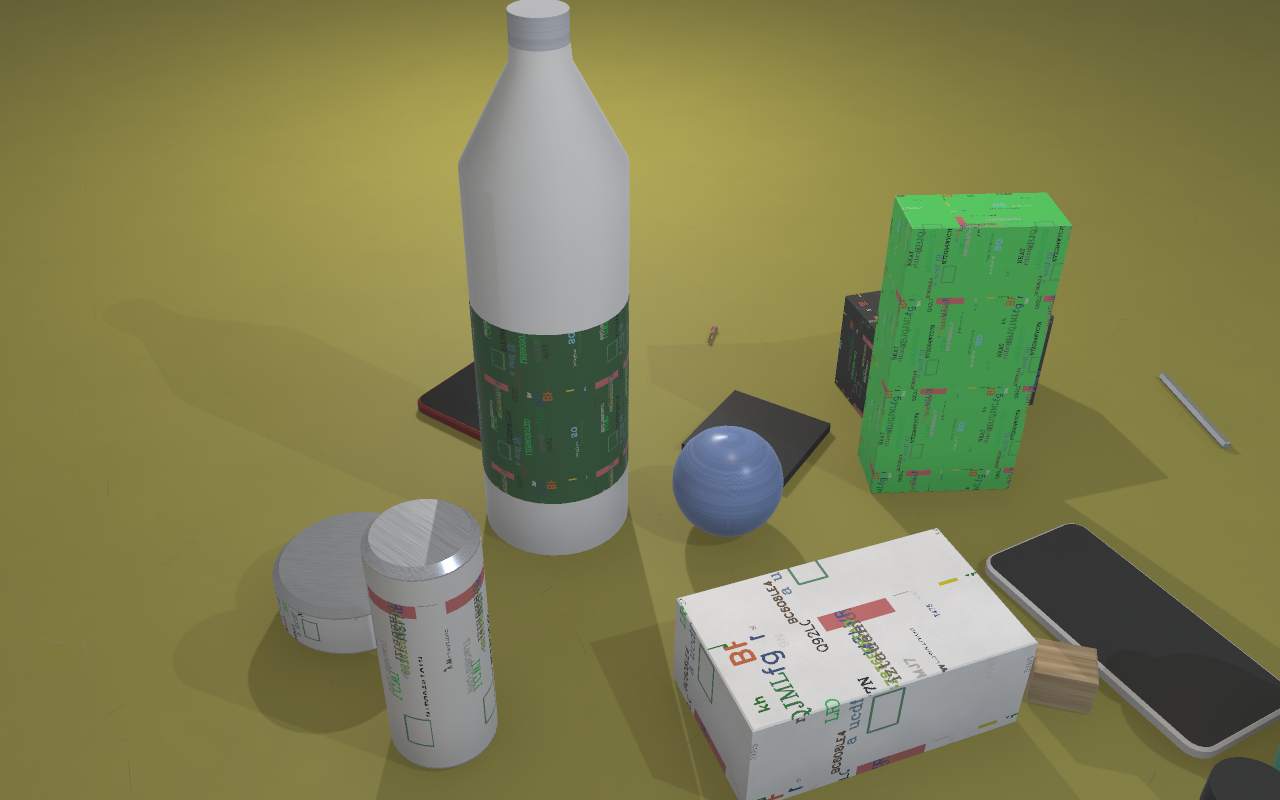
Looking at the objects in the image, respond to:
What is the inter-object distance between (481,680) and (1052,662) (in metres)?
0.291

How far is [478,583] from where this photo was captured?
0.535m

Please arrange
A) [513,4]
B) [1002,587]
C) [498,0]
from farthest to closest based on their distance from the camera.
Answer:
[498,0]
[1002,587]
[513,4]

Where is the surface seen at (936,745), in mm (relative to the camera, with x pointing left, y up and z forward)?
(-148, -173, 597)

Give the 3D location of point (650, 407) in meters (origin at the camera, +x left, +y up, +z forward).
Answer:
(-0.007, -0.005, 0.836)

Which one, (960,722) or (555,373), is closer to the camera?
(960,722)

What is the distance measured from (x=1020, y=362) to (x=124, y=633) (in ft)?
1.752

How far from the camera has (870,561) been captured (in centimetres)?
62.4

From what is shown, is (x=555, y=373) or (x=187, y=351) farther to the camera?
(x=187, y=351)

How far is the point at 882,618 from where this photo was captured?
59.0 centimetres

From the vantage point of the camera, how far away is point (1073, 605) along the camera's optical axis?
670 mm

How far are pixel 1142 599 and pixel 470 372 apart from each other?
463 mm

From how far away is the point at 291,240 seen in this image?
1.033 m

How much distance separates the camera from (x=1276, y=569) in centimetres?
70.8

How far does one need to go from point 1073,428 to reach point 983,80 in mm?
674

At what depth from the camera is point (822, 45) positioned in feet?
4.783

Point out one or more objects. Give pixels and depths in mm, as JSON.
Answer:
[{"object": "ball", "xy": [727, 481], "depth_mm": 685}, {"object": "can", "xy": [432, 630], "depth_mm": 527}]

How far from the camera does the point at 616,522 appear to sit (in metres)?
0.724
